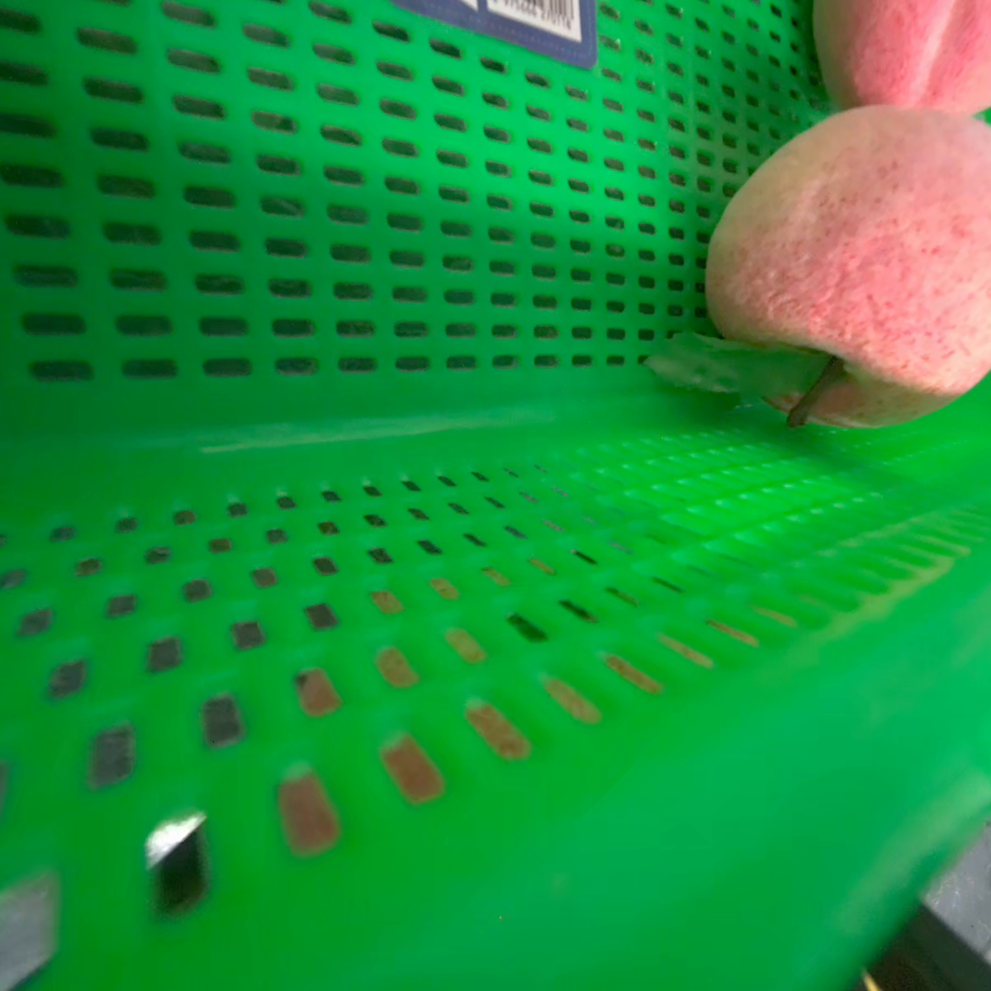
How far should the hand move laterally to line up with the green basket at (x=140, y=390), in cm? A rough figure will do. The left/right displacement of the green basket at (x=140, y=390) relative to the tool tip is 6 centimeters to the left.
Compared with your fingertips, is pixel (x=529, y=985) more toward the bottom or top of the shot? Pixel (x=529, y=985) is closer to the bottom edge than the fingertips.
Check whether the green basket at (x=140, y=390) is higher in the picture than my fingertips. Yes.
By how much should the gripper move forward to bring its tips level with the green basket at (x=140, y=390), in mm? In the gripper's forward direction, the gap from the tips to the green basket at (x=140, y=390) measures 25 millimeters.
